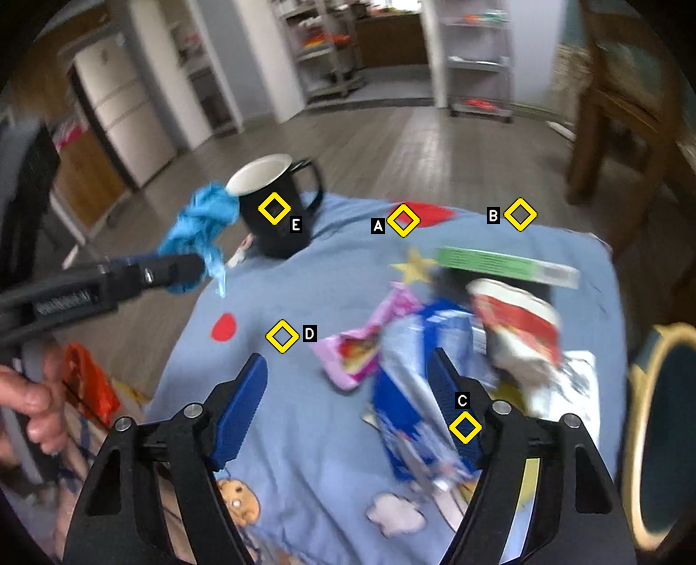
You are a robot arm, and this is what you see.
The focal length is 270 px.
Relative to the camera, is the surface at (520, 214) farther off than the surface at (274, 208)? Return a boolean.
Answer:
True
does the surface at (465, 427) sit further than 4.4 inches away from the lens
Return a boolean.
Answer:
False
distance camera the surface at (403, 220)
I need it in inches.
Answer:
13.0 inches.
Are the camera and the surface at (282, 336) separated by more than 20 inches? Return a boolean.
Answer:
False
